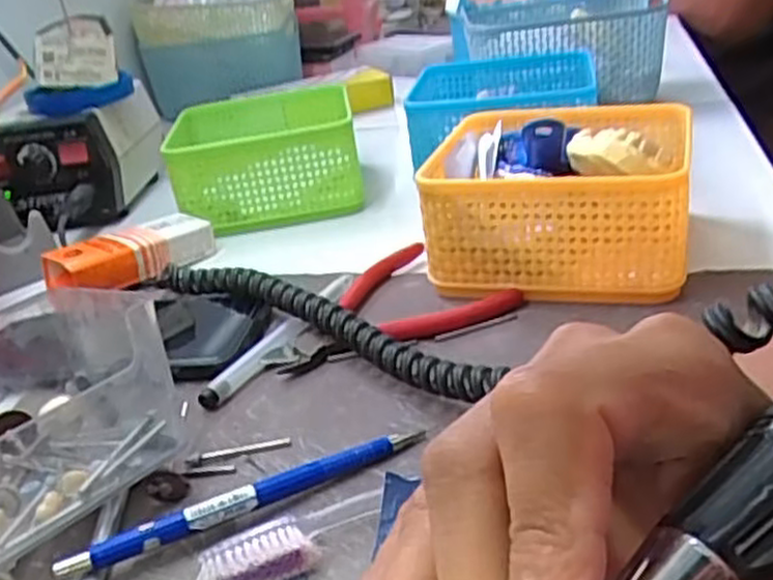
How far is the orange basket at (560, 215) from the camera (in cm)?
44.4
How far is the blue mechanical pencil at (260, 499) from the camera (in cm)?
28.7
